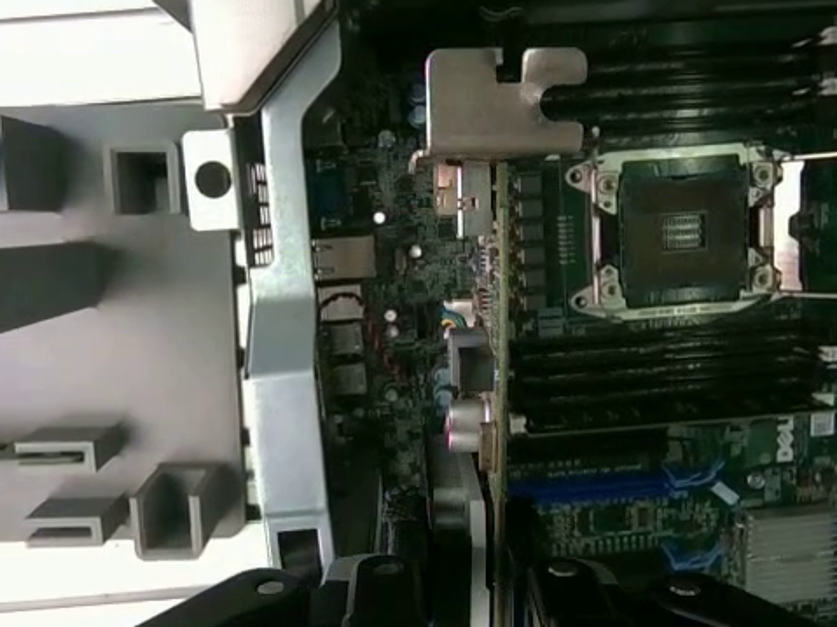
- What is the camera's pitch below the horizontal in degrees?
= 82
